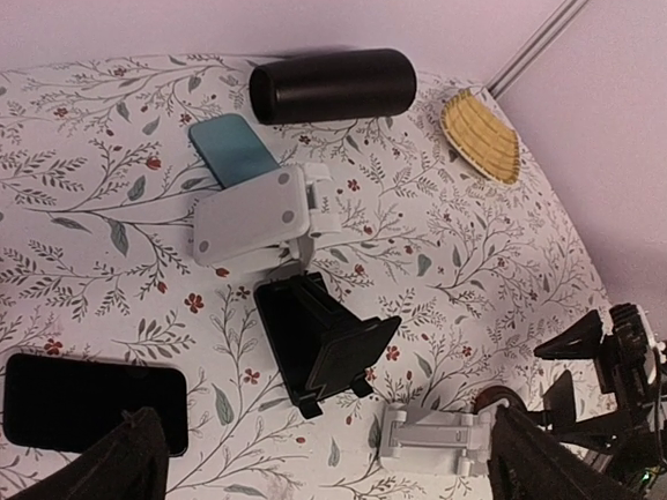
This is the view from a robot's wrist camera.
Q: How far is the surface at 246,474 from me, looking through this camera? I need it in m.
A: about 0.276 m
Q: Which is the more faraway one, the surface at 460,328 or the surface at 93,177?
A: the surface at 460,328
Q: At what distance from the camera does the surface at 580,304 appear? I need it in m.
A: about 0.584 m
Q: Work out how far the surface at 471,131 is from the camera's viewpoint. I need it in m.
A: about 0.639 m
